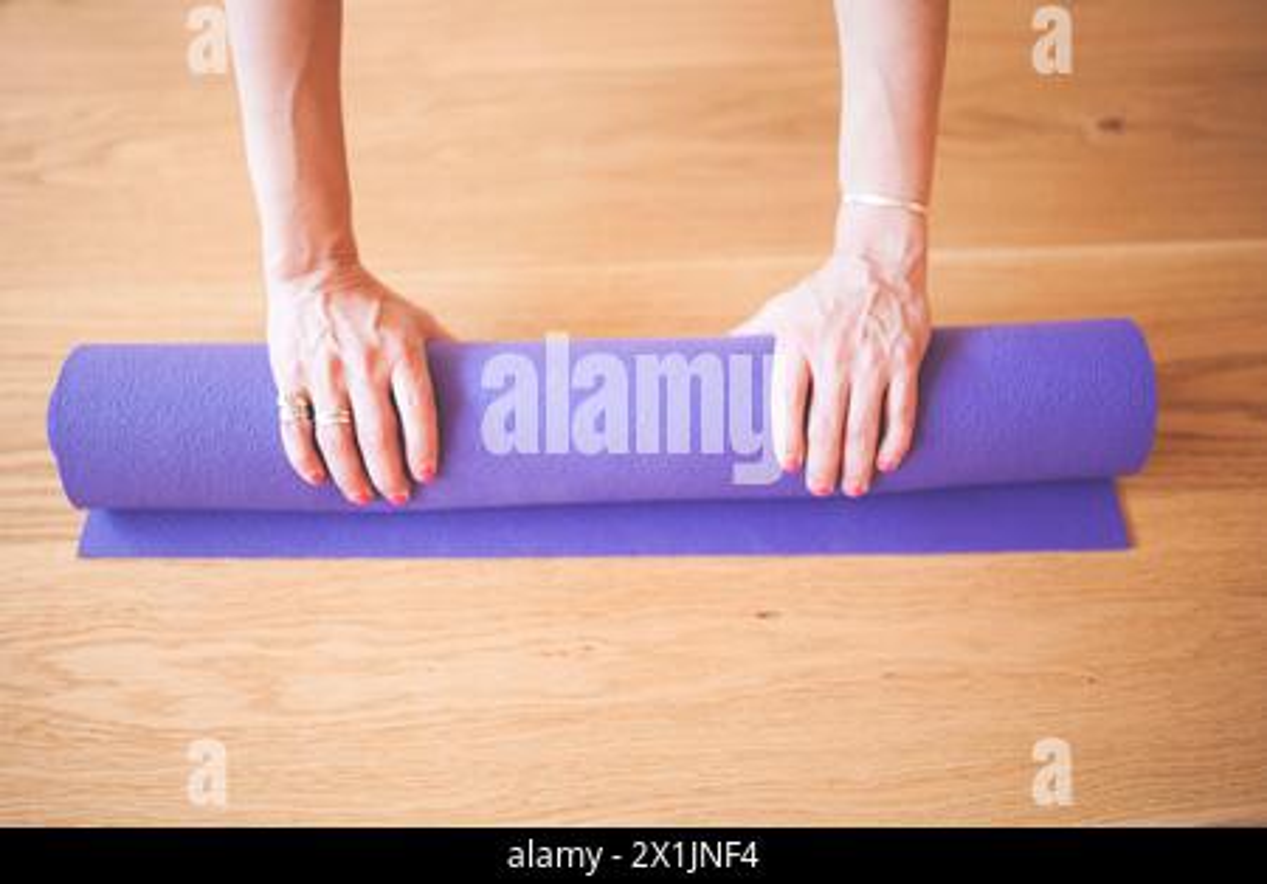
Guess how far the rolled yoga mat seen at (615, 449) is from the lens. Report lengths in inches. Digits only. 28.3
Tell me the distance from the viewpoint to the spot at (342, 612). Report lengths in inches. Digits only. 28.4
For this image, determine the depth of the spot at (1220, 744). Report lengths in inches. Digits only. 26.5
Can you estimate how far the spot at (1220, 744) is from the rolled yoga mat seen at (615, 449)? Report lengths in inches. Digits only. 13.9
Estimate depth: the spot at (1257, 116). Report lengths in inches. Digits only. 37.5
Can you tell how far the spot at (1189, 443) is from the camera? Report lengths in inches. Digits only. 31.0
